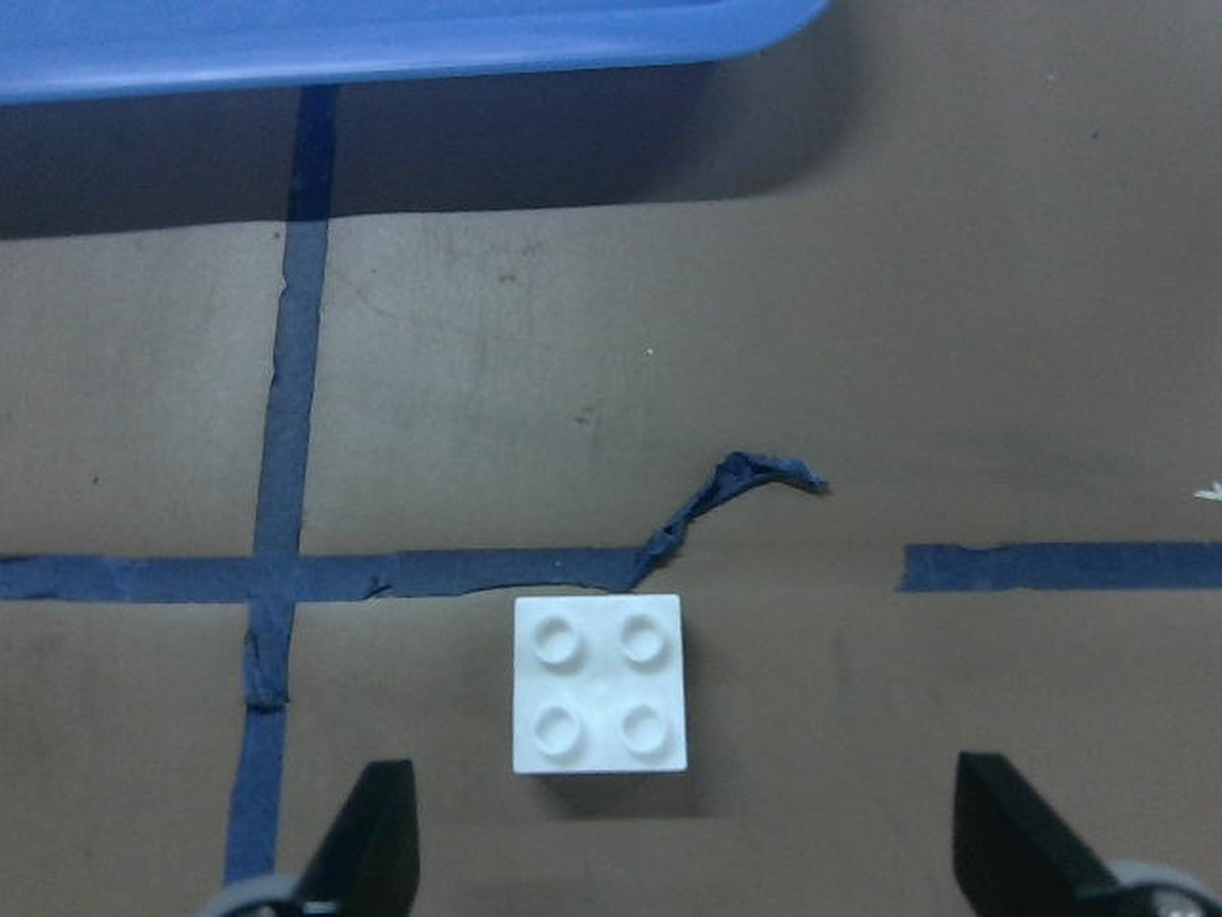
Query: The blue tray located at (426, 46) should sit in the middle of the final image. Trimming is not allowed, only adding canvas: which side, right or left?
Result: Left
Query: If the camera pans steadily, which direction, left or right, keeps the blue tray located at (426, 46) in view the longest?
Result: Left
